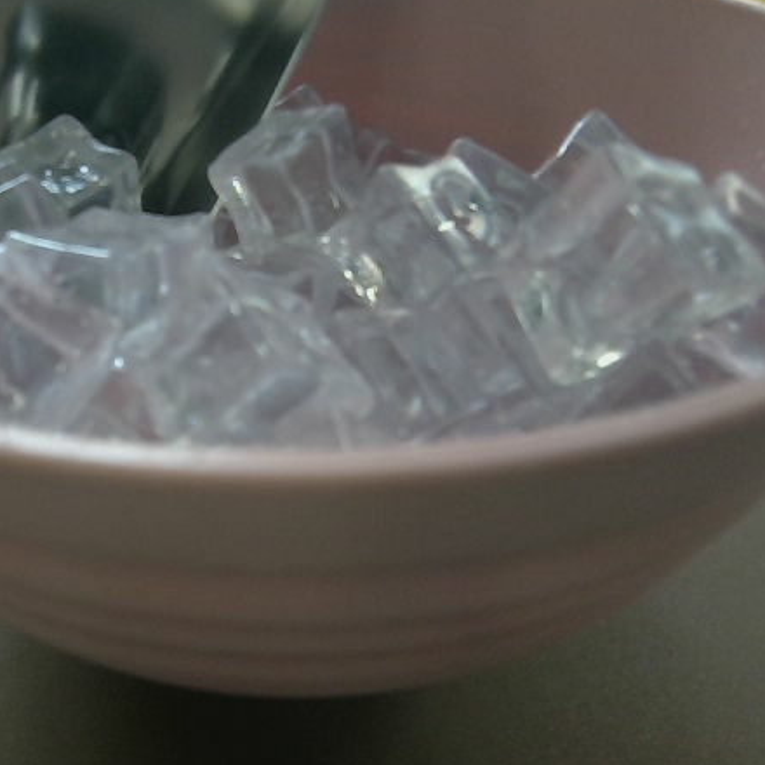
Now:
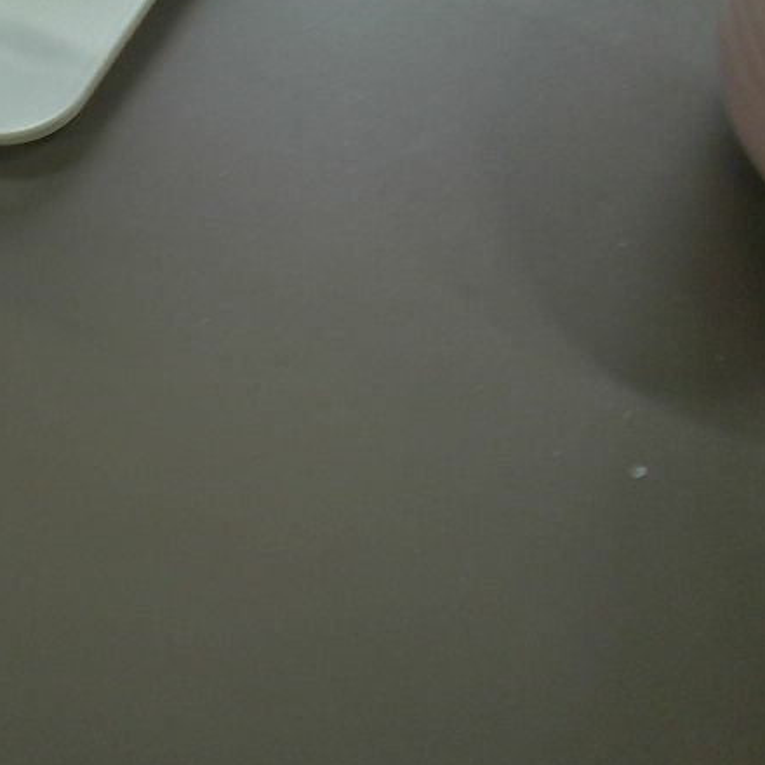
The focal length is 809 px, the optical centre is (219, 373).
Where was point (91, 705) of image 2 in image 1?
out of view
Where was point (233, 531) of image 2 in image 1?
out of view
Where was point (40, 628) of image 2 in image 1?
out of view
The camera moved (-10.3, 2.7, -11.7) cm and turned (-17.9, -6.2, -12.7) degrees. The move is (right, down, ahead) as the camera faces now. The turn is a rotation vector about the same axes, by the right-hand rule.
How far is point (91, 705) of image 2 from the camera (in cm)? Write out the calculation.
In image 1: out of view, so can't triangulate
Depth by eye ≈ 24.2 cm
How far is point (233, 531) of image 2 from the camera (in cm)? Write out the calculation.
In image 1: out of view, so can't triangulate
Depth by eye ≈ 26.2 cm
